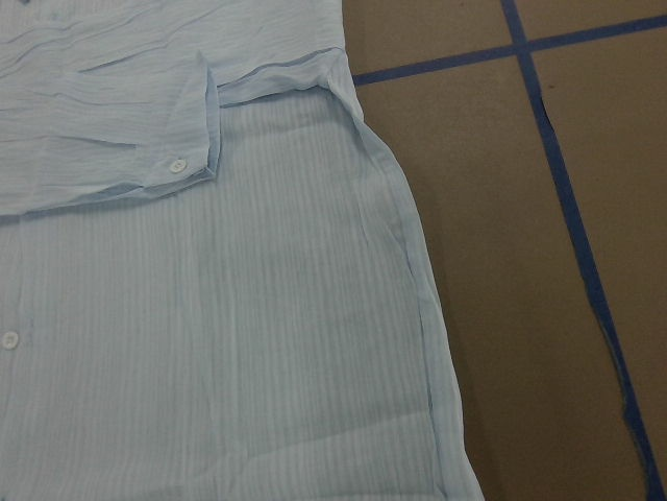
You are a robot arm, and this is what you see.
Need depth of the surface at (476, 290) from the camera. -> About 29.8cm from the camera.
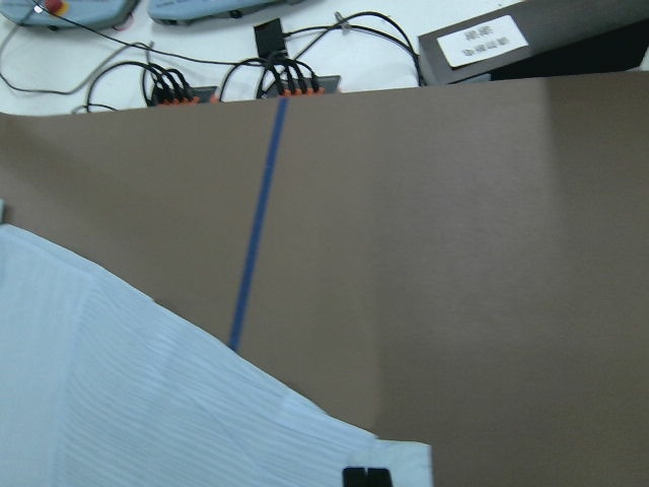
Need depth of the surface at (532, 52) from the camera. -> About 47.6cm from the camera.
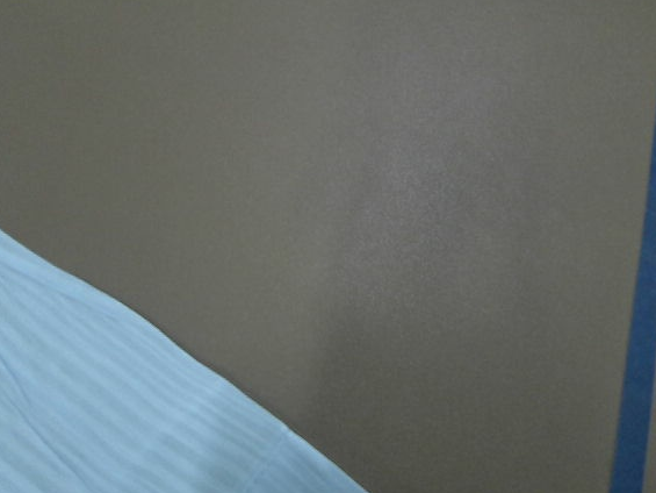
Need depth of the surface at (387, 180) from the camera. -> About 20.4cm from the camera.
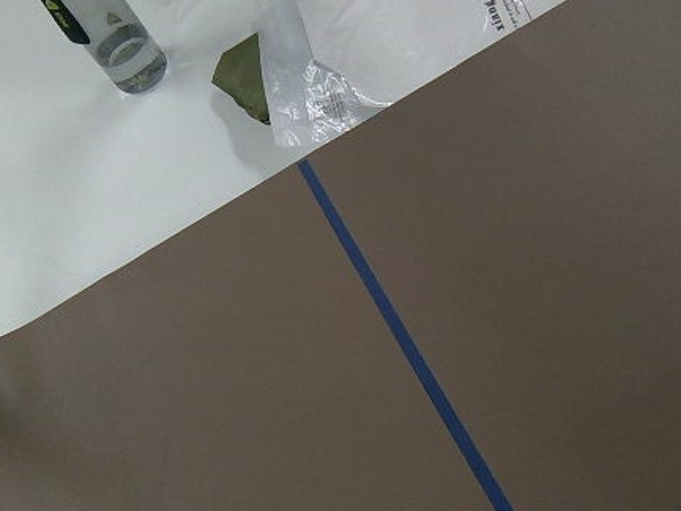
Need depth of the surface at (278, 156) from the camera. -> About 78.9cm from the camera.
